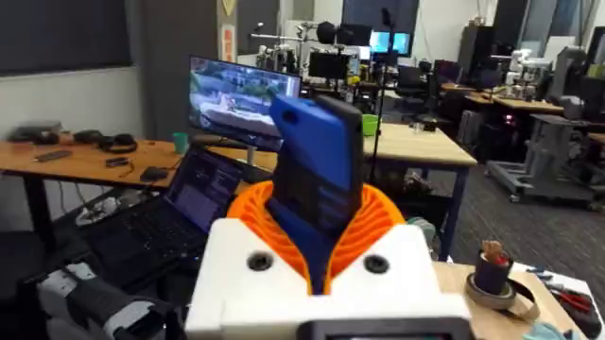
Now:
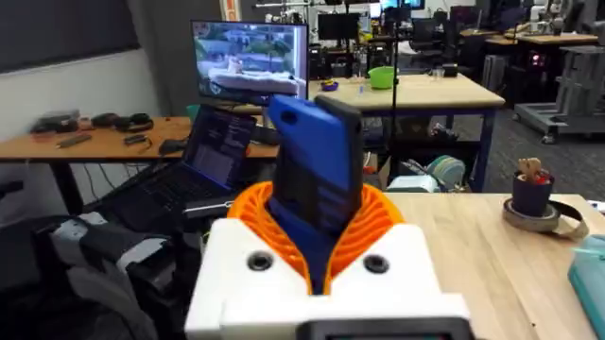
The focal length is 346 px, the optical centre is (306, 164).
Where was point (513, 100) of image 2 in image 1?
[486, 157]
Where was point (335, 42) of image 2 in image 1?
[323, 80]
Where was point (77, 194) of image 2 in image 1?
[46, 207]
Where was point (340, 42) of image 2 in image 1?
[329, 81]
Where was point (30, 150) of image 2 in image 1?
[5, 160]
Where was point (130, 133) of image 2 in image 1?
[113, 154]
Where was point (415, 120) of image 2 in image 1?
[393, 167]
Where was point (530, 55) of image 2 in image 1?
[504, 115]
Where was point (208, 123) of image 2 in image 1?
[196, 163]
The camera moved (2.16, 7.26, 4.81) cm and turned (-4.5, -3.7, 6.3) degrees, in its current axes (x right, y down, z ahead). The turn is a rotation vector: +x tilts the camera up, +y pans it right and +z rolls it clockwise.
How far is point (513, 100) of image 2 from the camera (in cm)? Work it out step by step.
Same point in image 1: (486, 157)
Lens distortion: small
Without the rotation = (486, 157) rotated by (4.5, 3.7, -6.3) degrees = (513, 107)
Disparity in y = 107 - 100 = 7 px, too small to triangulate
Depth ≈ 441.9 cm
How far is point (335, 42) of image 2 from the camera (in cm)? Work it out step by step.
Same point in image 1: (323, 80)
Lens distortion: small
Without the rotation = (323, 80) rotated by (4.5, 3.7, -6.3) degrees = (335, 48)
Disparity in y = 48 - 42 = 6 px, too small to triangulate
Depth ≈ 524.1 cm
